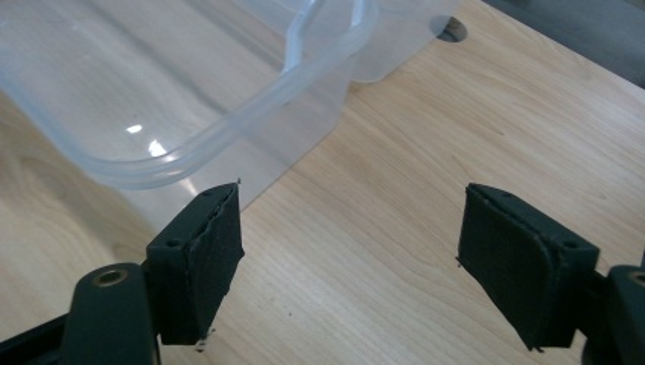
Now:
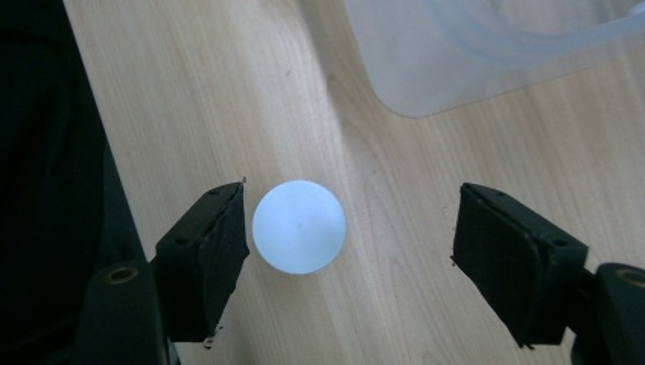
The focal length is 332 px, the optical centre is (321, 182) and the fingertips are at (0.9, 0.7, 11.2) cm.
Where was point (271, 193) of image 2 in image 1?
out of view
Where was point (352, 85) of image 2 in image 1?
[139, 243]
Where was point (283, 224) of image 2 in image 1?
out of view
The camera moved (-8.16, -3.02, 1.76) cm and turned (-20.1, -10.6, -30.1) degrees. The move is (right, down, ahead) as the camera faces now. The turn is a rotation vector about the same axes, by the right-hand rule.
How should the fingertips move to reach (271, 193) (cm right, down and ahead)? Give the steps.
Same point in image 1: out of view, so can't triangulate
Estimated depth ≈ 14.3 cm
Right of the camera = (x - centre x) × depth / focal length = (271 - 321) × 14.3 / 332 = -2.2 cm
Down from the camera = (y - centre y) × depth / focal length = (193 - 182) × 14.3 / 332 = 0.5 cm
Offset = (right, down, depth) - fingertips = (-2.2, 0.5, 14.3) - (0.9, 0.7, 11.2) = (-3.1, -0.2, 3.1) cm
If I closed now, would that point be between the fingertips? no
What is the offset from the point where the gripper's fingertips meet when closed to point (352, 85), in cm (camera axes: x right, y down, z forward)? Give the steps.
Same point in image 1: (139, 243)
Lens distortion: small
Without the rotation = (139, 243) rotated by (20.1, 10.6, 30.1) degrees = (228, 49)
Parallax in x = 228 - 352 = -124 px
Pixels from centre = 228 - 321 = -93 px
Depth = (focal length × move right - pixels from centre × move ahead) / parallax = (332 × (-8.16) - (-93) × 1.76) / (-124) = (-2709.12 - (-163.68)) / (-124) = -2545.44 / (-124) = 20.5 cm
Right of the camera = (x - centre x) × depth / focal length = (352 - 321) × 20.5 / 332 = 1.9 cm
Down from the camera = (y - centre y) × depth / focal length = (85 - 182) × 20.5 / 332 = -6.0 cm
Offset = (right, down, depth) - fingertips = (1.9, -6.0, 20.5) - (0.9, 0.7, 11.2) = (1.0, -6.7, 9.3) cm
If I closed now, would that point be between the fingertips? no
